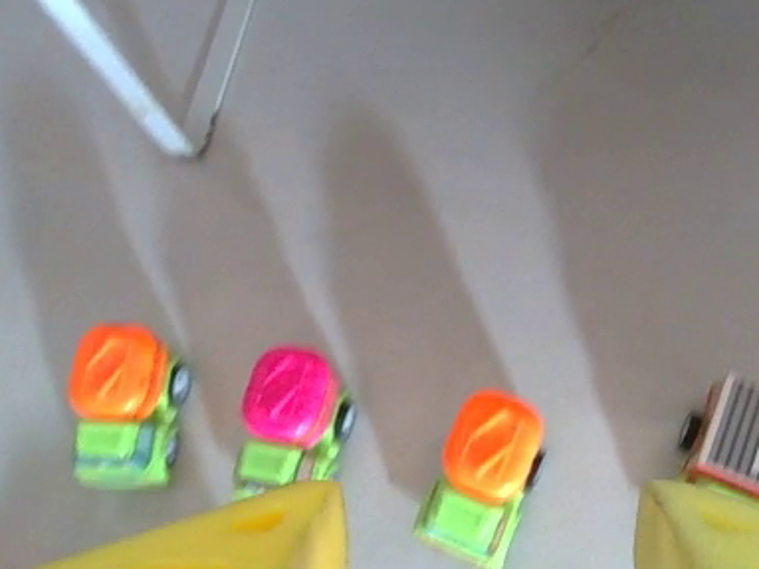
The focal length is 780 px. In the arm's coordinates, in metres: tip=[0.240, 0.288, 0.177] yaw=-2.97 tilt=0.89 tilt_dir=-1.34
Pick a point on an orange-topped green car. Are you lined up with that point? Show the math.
Orange-topped green car: pixel (131, 383)
Going straight down, the gripper lands at: (530, 562)
Error right in the image ≈ -0.121 m
Error up in the image ≈ 0.049 m
Image right, in the arm's axes = (cos(yaw), sin(yaw)) = (cos(-2.97), sin(-2.97)) = (-0.985, -0.171)
Image up, in the arm's axes = (-sin(yaw), cos(yaw)) = (0.171, -0.985)
Move = error right × image right + error up × image up = -0.121 × (-0.985, -0.171) + 0.049 × (0.171, -0.985) = (0.128, -0.028) m
Target = tip + move = (0.240, 0.288) + (0.128, -0.028) = (0.368, 0.260) m
Distance to move = √(0.128² + (-0.028)²) = 0.131 m
Lined up (within 0.02 m)? 0.131 ≥ 0.02, so no
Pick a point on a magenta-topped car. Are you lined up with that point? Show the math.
Magenta-topped car: pixel (298, 407)
Going straight down, the gripper lands at: (530, 562)
Error right in the image ≈ -0.067 m
Error up in the image ≈ 0.042 m
Image right, in the arm's axes = (cos(yaw), sin(yaw)) = (cos(-2.97), sin(-2.97)) = (-0.985, -0.171)
Image up, in the arm's axes = (-sin(yaw), cos(yaw)) = (0.171, -0.985)
Move = error right × image right + error up × image up = -0.067 × (-0.985, -0.171) + 0.042 × (0.171, -0.985) = (0.073, -0.030) m
Target = tip + move = (0.240, 0.288) + (0.073, -0.030) = (0.313, 0.258) m
Distance to move = √(0.073² + (-0.030)²) = 0.079 m
Lined up (within 0.02 m)? 0.079 ≥ 0.02, so no
